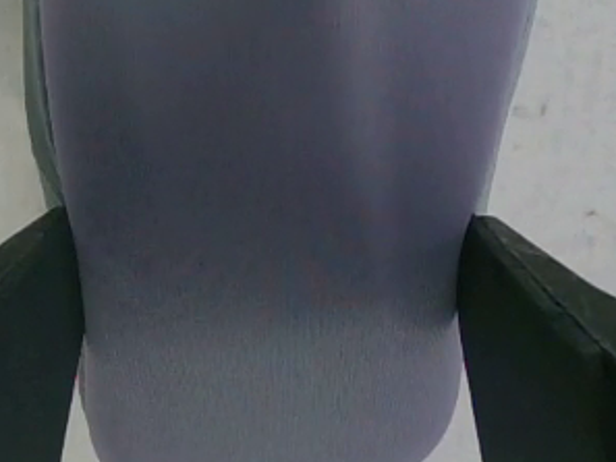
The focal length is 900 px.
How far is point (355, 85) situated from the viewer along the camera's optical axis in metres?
0.12

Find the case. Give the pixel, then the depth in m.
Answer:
(295, 3), 0.117 m

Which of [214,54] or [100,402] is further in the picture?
[100,402]

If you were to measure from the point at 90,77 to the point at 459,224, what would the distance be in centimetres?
6.0

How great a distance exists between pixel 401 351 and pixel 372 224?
0.084 ft

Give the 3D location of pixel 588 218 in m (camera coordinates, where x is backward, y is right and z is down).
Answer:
(-0.208, 0.064, -0.003)

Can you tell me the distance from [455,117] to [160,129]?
43mm

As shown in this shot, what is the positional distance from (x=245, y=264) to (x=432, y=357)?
0.04 metres

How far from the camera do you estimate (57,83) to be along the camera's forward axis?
122mm

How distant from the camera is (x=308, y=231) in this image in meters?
0.14

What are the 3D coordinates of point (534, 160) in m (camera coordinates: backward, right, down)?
(-0.195, 0.049, -0.016)

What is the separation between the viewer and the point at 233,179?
0.426 feet

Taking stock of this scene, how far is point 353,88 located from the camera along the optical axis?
12.5 cm

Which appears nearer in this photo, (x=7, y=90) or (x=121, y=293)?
(x=121, y=293)

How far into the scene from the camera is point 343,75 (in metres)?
0.12

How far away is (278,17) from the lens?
0.12 m

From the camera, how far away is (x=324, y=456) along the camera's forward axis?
6.35 inches
